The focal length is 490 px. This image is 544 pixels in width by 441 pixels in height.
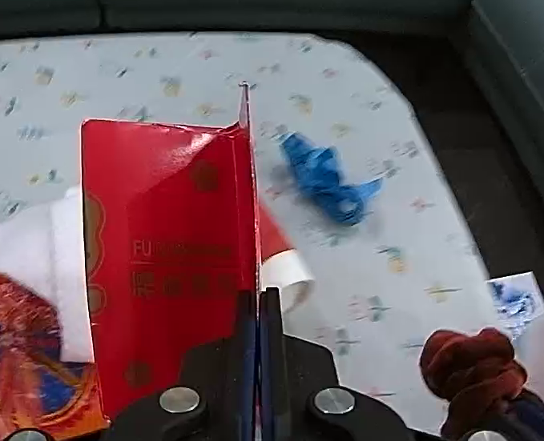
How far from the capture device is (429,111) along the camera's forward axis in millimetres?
1064

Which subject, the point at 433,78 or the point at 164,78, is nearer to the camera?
the point at 164,78

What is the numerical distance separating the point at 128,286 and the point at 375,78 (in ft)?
1.05

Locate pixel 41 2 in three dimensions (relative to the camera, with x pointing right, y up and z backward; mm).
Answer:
(-357, 331, -647)

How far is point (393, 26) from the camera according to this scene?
2.937 ft

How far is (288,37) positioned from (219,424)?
381 millimetres

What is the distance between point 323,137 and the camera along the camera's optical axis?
34.5 centimetres

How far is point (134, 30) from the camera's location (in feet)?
2.48

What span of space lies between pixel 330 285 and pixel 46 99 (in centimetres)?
23.2

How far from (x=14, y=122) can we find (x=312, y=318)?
235 millimetres

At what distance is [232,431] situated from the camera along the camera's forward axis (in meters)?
0.08

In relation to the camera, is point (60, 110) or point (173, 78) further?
point (173, 78)

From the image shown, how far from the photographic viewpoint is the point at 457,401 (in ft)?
0.50

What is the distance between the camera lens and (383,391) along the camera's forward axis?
251 mm

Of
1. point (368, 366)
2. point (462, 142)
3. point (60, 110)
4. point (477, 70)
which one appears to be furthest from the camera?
point (462, 142)

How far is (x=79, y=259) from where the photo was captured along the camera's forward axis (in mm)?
200

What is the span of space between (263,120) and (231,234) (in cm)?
21.3

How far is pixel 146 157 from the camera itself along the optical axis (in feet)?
0.47

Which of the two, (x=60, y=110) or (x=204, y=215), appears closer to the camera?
(x=204, y=215)

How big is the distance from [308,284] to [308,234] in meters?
0.06

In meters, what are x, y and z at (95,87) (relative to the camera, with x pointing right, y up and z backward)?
(-0.128, 0.095, -0.333)

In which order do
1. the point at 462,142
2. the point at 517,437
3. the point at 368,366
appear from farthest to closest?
the point at 462,142 > the point at 368,366 > the point at 517,437

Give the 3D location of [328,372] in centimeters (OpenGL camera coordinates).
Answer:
(1.1, -3.0, -9.3)
